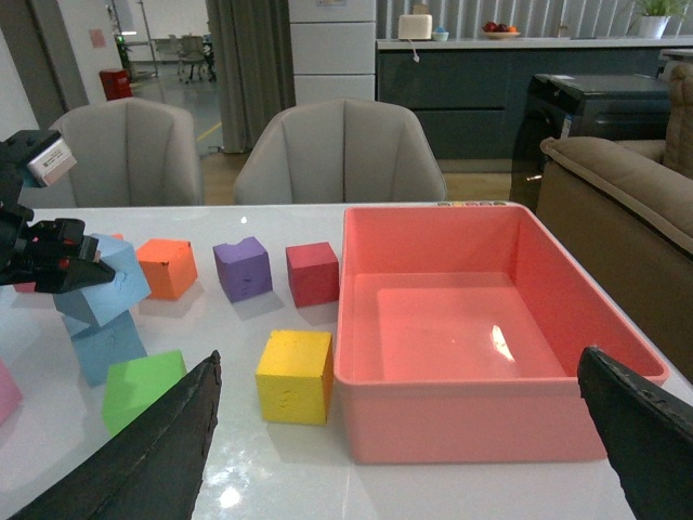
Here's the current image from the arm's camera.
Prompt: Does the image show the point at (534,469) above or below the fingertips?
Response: below

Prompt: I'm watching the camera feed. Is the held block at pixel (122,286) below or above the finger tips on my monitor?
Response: above

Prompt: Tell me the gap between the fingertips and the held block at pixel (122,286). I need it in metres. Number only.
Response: 0.401

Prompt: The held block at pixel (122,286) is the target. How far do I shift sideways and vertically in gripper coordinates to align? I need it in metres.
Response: left: 0.233, down: 0.163

